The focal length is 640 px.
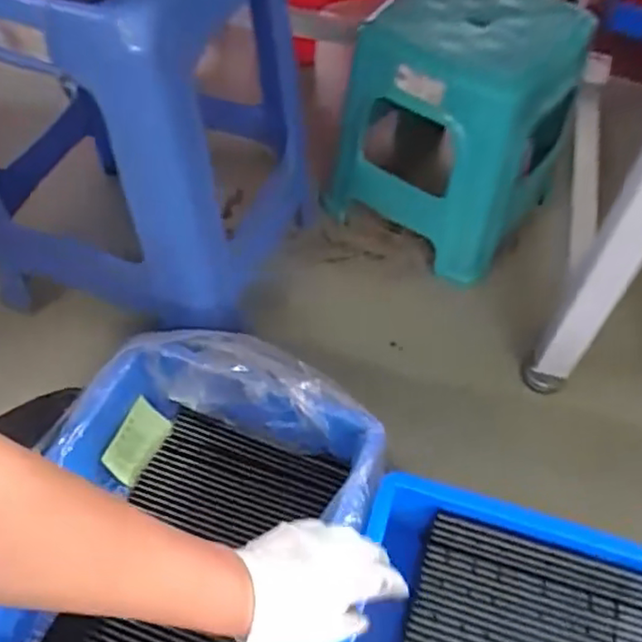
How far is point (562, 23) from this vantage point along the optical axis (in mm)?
821

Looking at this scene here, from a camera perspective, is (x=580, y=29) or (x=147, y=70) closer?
(x=147, y=70)

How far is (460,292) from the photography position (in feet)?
3.016

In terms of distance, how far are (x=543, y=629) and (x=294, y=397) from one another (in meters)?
0.331

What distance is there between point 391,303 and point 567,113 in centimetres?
32.8

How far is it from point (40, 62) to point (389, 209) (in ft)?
1.553

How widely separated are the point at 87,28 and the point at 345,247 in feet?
1.561

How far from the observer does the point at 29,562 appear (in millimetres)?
289

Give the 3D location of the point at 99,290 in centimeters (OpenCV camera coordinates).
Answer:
(-27.1, -3.5, 79.0)

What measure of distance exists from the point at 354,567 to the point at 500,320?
0.507m

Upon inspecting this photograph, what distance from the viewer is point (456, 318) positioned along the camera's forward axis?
0.897m

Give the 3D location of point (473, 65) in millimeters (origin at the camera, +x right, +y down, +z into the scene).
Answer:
(172, -285, 775)

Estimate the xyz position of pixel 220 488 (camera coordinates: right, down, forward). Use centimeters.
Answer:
(-12.0, 20.1, 75.1)

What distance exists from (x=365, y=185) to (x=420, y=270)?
0.143 m

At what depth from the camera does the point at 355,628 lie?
0.454 m

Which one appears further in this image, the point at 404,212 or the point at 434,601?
the point at 404,212

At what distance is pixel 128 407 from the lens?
73.7 centimetres

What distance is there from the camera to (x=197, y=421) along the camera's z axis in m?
0.767

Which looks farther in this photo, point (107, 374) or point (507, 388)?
point (507, 388)

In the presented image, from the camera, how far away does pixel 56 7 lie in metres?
0.560

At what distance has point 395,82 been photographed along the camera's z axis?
0.806m

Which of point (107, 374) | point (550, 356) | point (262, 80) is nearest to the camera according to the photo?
point (107, 374)

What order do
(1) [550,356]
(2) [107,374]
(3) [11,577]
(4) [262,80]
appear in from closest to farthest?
(3) [11,577] → (2) [107,374] → (1) [550,356] → (4) [262,80]
